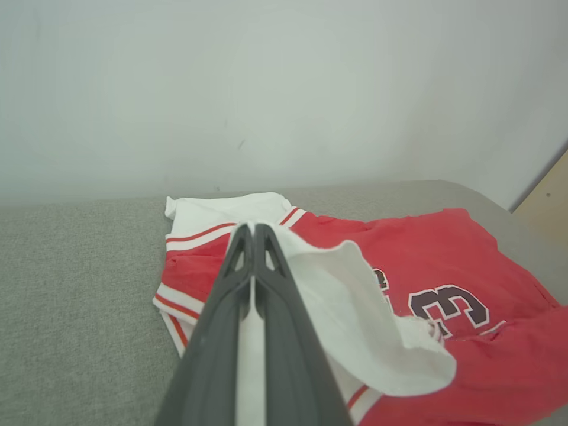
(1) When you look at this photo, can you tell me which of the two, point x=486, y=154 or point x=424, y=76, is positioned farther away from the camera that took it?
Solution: The farther one is point x=486, y=154.
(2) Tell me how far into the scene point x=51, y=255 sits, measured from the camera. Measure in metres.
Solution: Its depth is about 0.209 metres.
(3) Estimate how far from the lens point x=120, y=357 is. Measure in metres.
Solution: I'd say 0.163 metres.
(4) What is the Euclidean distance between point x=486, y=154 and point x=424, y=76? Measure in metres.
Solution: My estimate is 0.431 metres.
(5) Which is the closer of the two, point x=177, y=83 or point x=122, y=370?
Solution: Point x=122, y=370 is nearer the lens.
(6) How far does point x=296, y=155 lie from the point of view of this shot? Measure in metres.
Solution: Close to 0.565 metres.
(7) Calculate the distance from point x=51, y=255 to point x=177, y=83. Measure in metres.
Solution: Best guess: 0.285 metres.
